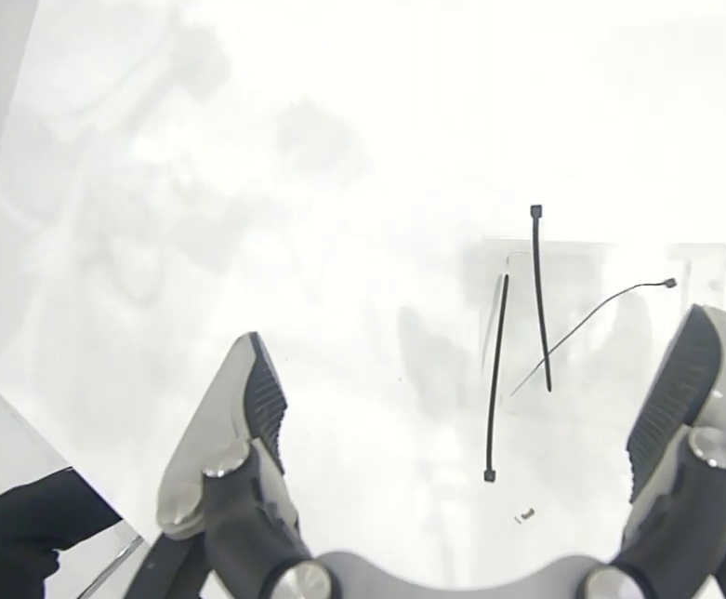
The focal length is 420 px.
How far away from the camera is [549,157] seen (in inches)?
7.46

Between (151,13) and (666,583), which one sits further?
(151,13)

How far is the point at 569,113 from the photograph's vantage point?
184 mm

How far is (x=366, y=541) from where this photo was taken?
25.1 cm

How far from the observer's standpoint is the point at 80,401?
380 mm

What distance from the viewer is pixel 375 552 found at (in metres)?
0.248

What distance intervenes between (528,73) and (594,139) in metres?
0.047

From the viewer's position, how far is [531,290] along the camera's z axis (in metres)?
0.197

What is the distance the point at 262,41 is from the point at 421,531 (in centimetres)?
30.4

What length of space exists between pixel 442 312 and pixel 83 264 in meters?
0.284

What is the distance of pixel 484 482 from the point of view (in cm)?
21.3

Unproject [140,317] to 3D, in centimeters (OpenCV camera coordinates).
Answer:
(-14.9, 1.4, 33.9)

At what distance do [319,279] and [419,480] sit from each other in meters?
0.131

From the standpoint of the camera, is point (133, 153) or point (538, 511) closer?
point (538, 511)

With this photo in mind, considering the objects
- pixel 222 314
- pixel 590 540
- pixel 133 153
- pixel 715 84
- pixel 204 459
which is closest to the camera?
pixel 204 459

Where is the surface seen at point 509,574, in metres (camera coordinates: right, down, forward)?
(0.080, 0.149, 0.207)

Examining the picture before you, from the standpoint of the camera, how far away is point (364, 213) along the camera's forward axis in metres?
0.242
